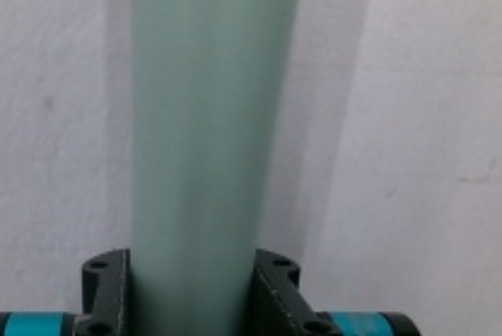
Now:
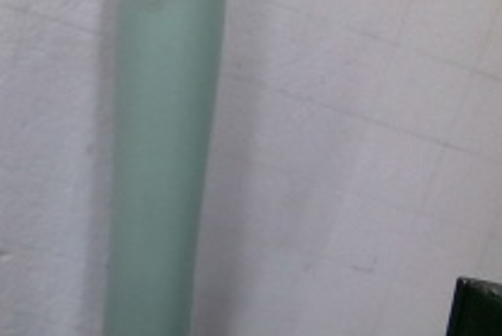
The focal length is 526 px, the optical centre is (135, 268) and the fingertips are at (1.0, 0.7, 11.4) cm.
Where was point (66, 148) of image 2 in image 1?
[18, 110]
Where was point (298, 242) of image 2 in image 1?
[374, 166]
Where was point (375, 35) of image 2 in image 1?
out of view
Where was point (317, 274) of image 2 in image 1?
[405, 198]
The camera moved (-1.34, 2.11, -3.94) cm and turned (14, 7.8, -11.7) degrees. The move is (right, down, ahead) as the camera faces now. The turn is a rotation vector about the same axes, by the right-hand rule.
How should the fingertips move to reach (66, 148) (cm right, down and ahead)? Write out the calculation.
Match in image 1: (18, 110)
Lens distortion: small
With the camera's turn undone = (18, 110) rotated by (-14, -7.8, 11.7) degrees = (-30, 212)
Parallax in x = -30 - 66 = -96 px
Pixels from centre = -30 - 135 = -165 px
Depth = (focal length * move right - pixels from centre * move ahead) / parallax = (526 * (-1.34) - (-165) * (-3.94)) / (-96) = (-704.84 - 650.1) / (-96) = -1354.94 / (-96) = 14.1 cm
Right of the camera = (x - centre x) * depth / focal length = (66 - 135) * 14.1 / 526 = -1.8 cm
Down from the camera = (y - centre y) * depth / focal length = (148 - 268) * 14.1 / 526 = -3.2 cm
Offset = (right, down, depth) - fingertips = (-1.8, -3.2, 14.1) - (1.0, 0.7, 11.4) = (-2.8, -3.9, 2.7) cm
Between the fingers? no
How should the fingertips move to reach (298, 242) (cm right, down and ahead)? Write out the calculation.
Match in image 1: (374, 166)
Lens distortion: small
With the camera's turn undone = (374, 166) rotated by (-14, -7.8, 11.7) degrees = (293, 337)
Parallax in y = 337 - 242 = 95 px
Pixels from centre = 337 - 268 = 69 px
Depth = (focal length * move down - pixels from centre * move ahead) / parallax = (526 * 2.11 - 69 * (-3.94)) / 95 = (1109.86 - (-271.86)) / 95 = 1381.72 / 95 = 14.5 cm
Right of the camera = (x - centre x) * depth / focal length = (298 - 135) * 14.5 / 526 = 4.5 cm
Down from the camera = (y - centre y) * depth / focal length = (242 - 268) * 14.5 / 526 = -0.7 cm
Offset = (right, down, depth) - fingertips = (4.5, -0.7, 14.5) - (1.0, 0.7, 11.4) = (3.5, -1.4, 3.1) cm
Between the fingers? no
